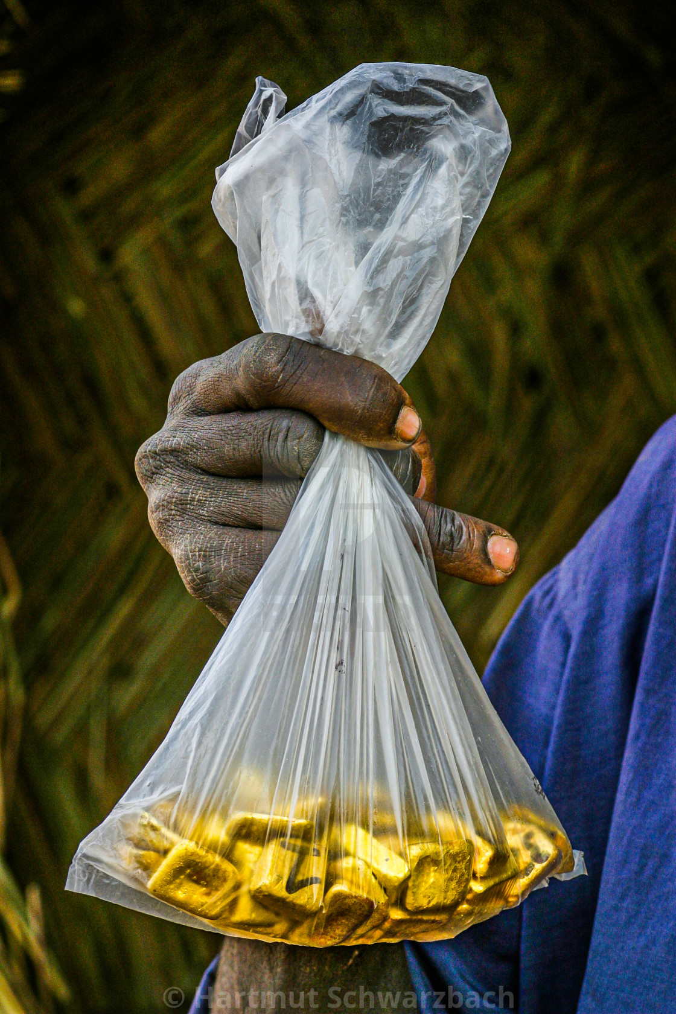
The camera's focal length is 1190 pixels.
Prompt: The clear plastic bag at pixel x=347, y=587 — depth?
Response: The camera's distance to the clear plastic bag at pixel x=347, y=587 comes out to 0.357 metres.

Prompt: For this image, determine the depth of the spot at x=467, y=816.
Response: In camera coordinates, the spot at x=467, y=816 has a depth of 0.341 metres.

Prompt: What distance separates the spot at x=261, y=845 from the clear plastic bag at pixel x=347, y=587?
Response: The Euclidean distance from the spot at x=261, y=845 to the clear plastic bag at pixel x=347, y=587 measures 0.079 metres.

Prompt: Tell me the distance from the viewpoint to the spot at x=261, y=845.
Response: The spot at x=261, y=845 sits 0.328 metres from the camera.

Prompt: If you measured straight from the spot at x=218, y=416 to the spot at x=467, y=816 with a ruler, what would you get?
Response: The spot at x=467, y=816 lies at a distance from the spot at x=218, y=416 of about 0.150 metres.

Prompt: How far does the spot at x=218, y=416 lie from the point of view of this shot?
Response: From the viewpoint of this photo, the spot at x=218, y=416 is 0.392 metres away.

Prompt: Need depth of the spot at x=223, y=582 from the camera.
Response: The camera's distance to the spot at x=223, y=582 comes out to 0.379 metres.

